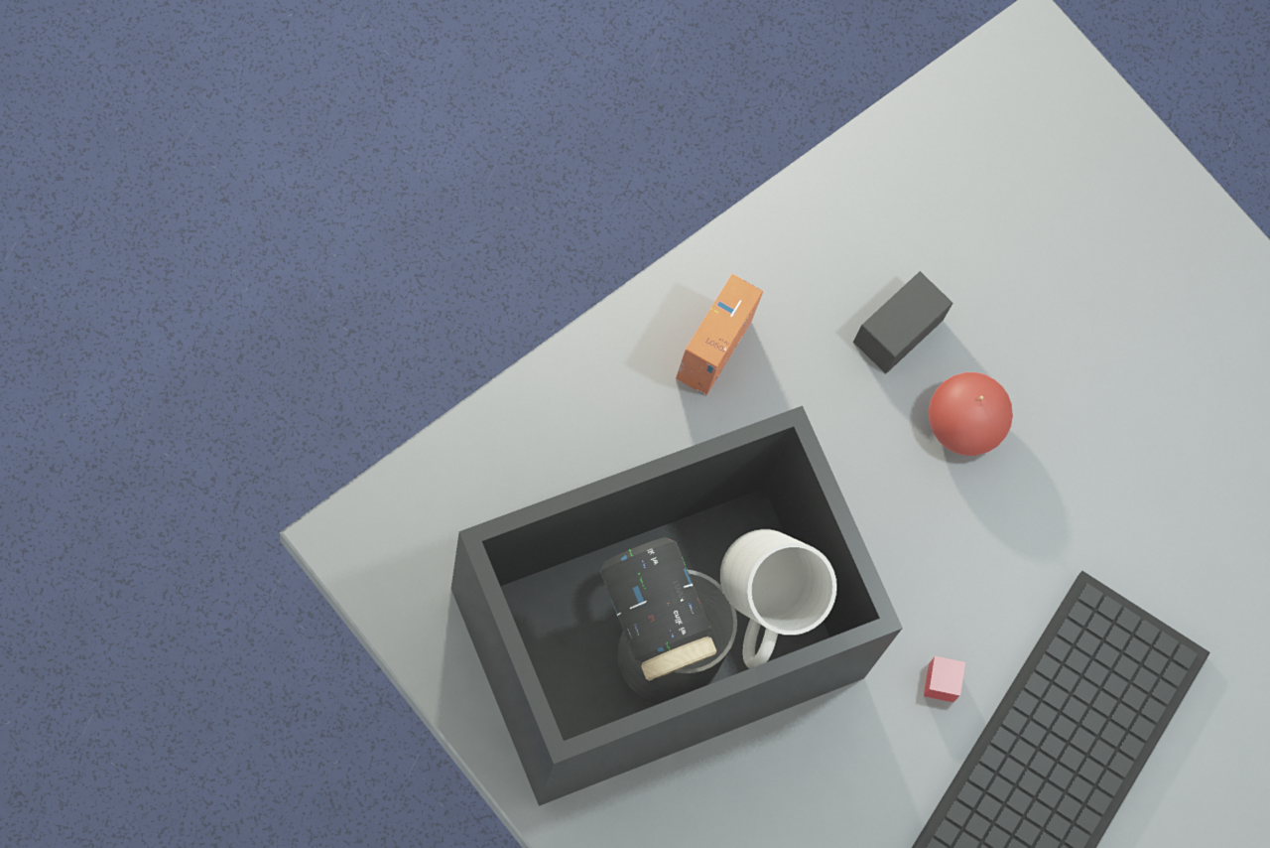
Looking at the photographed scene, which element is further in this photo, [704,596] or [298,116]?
[298,116]

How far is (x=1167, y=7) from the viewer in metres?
3.319

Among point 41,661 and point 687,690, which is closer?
point 687,690

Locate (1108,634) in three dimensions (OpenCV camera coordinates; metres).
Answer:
(0.408, 0.181, 2.364)

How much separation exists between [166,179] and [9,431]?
0.343 m

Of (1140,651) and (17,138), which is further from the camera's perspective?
(17,138)

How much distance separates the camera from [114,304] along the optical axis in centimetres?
306.1

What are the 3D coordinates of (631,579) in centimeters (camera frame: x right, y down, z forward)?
(-0.3, 12.2, 215.8)

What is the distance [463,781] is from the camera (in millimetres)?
2928

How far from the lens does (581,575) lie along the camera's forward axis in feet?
7.693

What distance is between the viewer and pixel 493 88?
3.194 meters

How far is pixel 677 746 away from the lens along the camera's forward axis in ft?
7.475

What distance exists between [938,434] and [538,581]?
0.370 meters

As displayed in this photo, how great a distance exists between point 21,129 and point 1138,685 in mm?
1474

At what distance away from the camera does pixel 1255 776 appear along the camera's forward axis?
2351 millimetres

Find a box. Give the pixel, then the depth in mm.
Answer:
[902,322], 2405 mm

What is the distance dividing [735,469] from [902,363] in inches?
9.35

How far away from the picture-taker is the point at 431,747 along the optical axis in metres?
2.936
